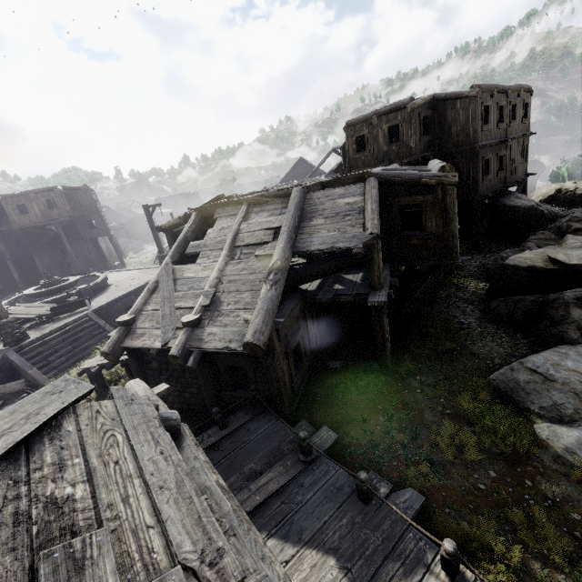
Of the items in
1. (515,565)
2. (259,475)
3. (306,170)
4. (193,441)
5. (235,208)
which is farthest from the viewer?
(306,170)

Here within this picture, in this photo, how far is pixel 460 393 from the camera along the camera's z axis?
7879mm

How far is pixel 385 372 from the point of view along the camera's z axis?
29.8ft

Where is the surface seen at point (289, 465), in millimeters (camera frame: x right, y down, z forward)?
(-30, 3836, 6410)

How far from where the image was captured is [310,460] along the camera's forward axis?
636cm

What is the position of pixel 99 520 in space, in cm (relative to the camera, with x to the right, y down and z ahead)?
(-146, 176, 222)

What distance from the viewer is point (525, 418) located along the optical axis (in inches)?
270

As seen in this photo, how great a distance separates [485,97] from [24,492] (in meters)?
22.1

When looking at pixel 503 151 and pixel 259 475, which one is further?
pixel 503 151

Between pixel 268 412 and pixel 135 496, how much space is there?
5.92 meters

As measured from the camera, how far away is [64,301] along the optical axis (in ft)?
57.3

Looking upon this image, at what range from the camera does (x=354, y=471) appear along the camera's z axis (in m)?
6.39

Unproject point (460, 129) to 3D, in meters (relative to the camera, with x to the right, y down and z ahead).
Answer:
(9.38, -8.93, 16.09)

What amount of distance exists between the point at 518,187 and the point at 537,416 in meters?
21.2

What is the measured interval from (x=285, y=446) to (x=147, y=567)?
5.45 metres

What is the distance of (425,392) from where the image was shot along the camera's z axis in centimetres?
816

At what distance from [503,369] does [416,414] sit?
2723mm

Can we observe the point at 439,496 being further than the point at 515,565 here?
Yes

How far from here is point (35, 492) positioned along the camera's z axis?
2.25 meters

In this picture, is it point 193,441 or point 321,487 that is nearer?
point 193,441

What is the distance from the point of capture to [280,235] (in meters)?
8.60

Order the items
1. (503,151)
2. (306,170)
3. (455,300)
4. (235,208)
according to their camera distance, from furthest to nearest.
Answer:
(306,170), (503,151), (455,300), (235,208)

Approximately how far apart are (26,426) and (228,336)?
4.61 m
